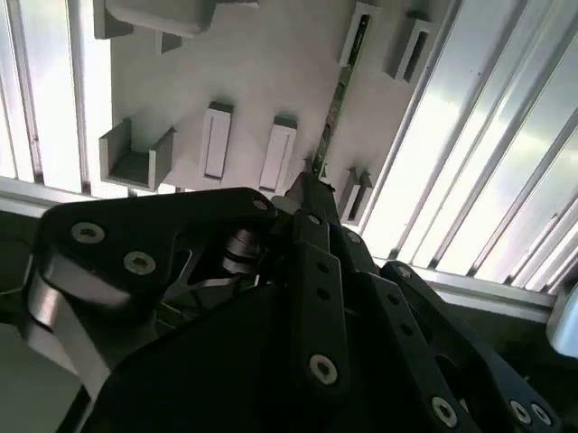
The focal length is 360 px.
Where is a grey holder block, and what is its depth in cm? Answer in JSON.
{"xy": [143, 170], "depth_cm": 26.1}
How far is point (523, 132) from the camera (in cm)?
26.5
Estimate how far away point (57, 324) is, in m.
0.075
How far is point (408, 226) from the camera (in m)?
0.316
